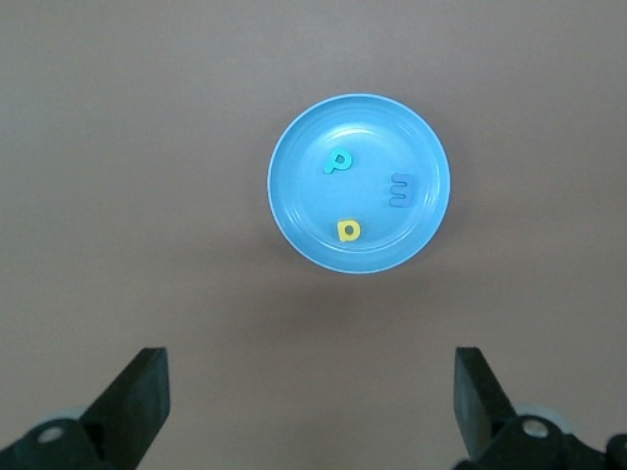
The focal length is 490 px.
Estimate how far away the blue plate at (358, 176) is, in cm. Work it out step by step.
Actual size: about 19.6 cm
Opposite edges: (268, 183), (449, 183)
Size in the image = 449 - 268 = 181 px
Distance = focal length * actual size / size in the image = 490 * 19.6 / 181 = 53.1 cm
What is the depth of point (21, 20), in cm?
52.9
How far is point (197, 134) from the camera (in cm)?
54.5
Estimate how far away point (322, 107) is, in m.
0.52
